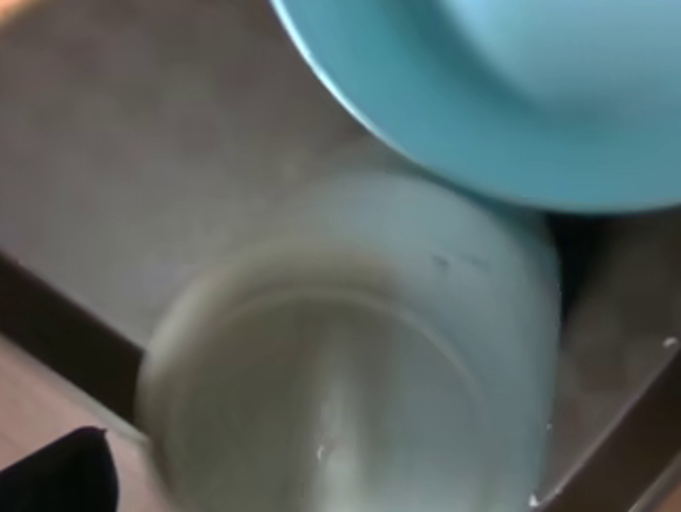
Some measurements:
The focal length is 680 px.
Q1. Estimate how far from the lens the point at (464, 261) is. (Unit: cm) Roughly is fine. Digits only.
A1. 10

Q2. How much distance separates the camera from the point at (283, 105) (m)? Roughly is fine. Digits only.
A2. 0.17

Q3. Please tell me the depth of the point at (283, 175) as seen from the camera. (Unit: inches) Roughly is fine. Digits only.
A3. 7

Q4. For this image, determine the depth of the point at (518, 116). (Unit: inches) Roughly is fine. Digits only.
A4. 6

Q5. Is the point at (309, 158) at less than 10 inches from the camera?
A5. yes

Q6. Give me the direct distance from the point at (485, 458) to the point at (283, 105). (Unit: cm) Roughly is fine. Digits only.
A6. 11

